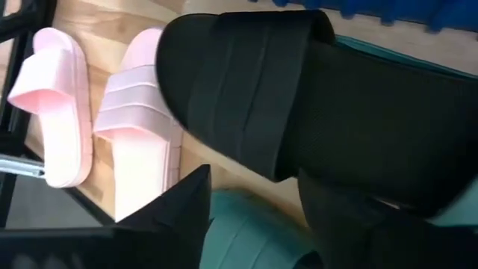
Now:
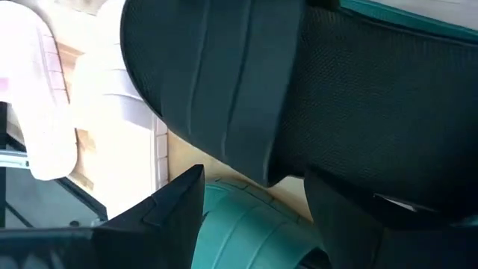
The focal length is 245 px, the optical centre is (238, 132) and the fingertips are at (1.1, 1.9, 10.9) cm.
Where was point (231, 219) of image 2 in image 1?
[234, 224]
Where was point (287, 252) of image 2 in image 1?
[285, 254]
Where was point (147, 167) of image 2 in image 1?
[158, 175]
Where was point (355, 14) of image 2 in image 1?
[348, 48]
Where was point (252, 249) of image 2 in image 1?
[253, 252]
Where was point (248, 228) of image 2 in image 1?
[250, 232]
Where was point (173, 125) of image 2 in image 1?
[196, 130]
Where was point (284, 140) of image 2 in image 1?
[288, 145]
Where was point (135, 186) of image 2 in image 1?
[146, 193]
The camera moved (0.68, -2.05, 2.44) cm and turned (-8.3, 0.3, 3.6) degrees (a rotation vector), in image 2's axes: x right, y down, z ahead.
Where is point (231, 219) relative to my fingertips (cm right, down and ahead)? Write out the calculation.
Same point in image 1: (234, 224)
Lens distortion: small
With the camera's turn undone = (234, 224) rotated by (8.3, -0.3, -3.6) degrees = (237, 185)
Disparity in y = 185 - 219 = -34 px
Pixels from centre = 185 - 132 = 53 px
Depth = (focal length * move down - pixels from centre * move ahead) / disparity = (245 * (-2.05) - 53 * 2.44) / (-34) = (-502.25 - 129.32) / (-34) = -631.57 / (-34) = 18.6 cm
Right of the camera = (x - centre x) * depth / focal length = (231 - 238) * 18.6 / 245 = -0.5 cm
Down from the camera = (y - centre y) * depth / focal length = (219 - 132) * 18.6 / 245 = 6.6 cm
From the fingertips = (right, down, depth) - fingertips = (-0.5, 6.6, 18.6) - (1.1, 1.9, 10.9) = (-1.6, 4.7, 7.7) cm
Between the fingers? no
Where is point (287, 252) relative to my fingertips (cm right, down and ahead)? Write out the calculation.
Same point in image 1: (285, 254)
Lens distortion: small
With the camera's turn undone = (285, 254) rotated by (8.3, -0.3, -3.6) degrees = (287, 209)
Disparity in y = 209 - 252 = -43 px
Pixels from centre = 209 - 132 = 77 px
Depth = (focal length * move down - pixels from centre * move ahead) / disparity = (245 * (-2.05) - 77 * 2.44) / (-43) = (-502.25 - 187.88) / (-43) = -690.13 / (-43) = 16.0 cm
Right of the camera = (x - centre x) * depth / focal length = (287 - 238) * 16.0 / 245 = 3.2 cm
Down from the camera = (y - centre y) * depth / focal length = (252 - 132) * 16.0 / 245 = 7.8 cm
From the fingertips = (right, down, depth) - fingertips = (3.2, 7.8, 16.0) - (1.1, 1.9, 10.9) = (2.1, 5.9, 5.1) cm
Between the fingers? no
